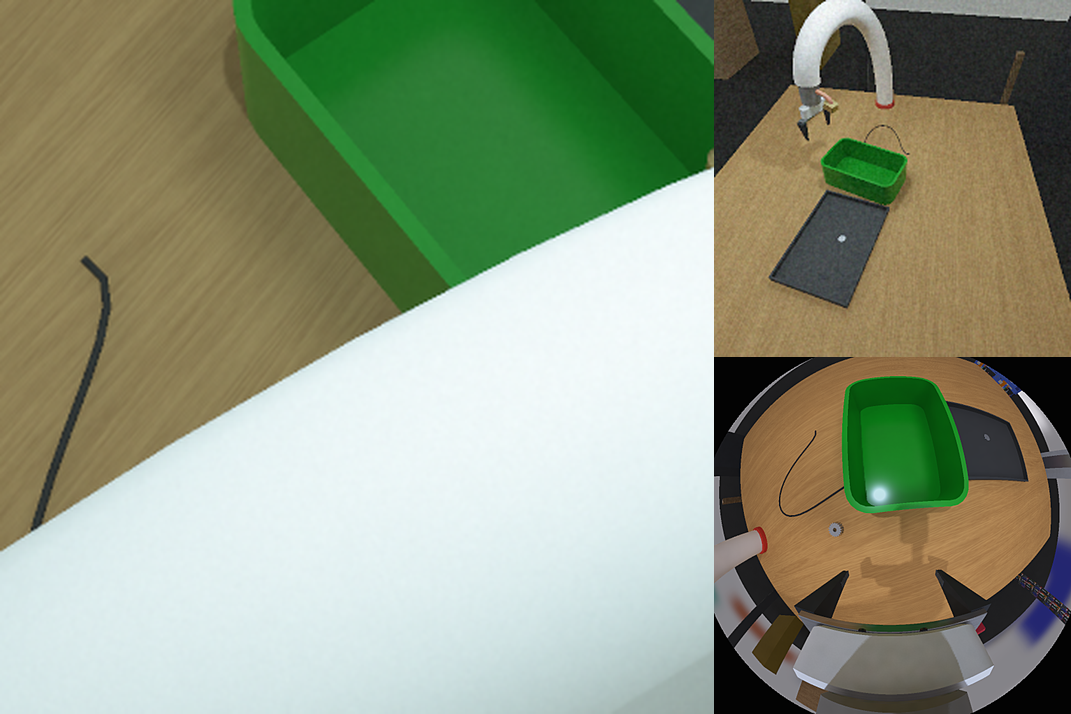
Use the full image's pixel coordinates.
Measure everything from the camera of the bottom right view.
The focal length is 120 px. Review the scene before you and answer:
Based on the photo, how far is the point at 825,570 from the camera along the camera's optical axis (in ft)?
0.84

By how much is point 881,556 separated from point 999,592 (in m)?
2.06

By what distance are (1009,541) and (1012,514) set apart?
3.39 inches

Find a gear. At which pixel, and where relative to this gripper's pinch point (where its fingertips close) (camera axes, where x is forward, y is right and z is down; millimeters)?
[838,527], offset (84, -102, -59)

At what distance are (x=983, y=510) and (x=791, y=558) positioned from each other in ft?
1.67

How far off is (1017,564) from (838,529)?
587mm

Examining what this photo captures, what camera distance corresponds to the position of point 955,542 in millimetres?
243

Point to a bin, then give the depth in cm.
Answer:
(900, 446), 19.1 cm

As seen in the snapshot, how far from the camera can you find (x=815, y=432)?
169 millimetres

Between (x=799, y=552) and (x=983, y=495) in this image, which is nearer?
(x=983, y=495)

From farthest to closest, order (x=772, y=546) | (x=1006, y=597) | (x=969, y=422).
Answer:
(x=1006, y=597) > (x=772, y=546) > (x=969, y=422)

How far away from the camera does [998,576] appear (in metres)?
0.28

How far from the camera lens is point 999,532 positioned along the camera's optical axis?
240mm

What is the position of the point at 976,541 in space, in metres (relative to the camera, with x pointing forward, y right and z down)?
(0.244, 0.202, 0.015)

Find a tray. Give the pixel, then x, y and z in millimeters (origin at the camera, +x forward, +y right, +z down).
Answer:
(985, 450), at (184, 231, -212)

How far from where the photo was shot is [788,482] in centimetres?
20.0

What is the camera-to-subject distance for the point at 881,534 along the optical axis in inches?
9.29

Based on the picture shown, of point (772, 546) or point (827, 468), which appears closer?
point (827, 468)

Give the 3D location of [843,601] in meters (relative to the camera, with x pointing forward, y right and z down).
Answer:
(0.280, -0.134, 0.181)

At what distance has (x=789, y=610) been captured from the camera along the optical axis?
123.0 centimetres
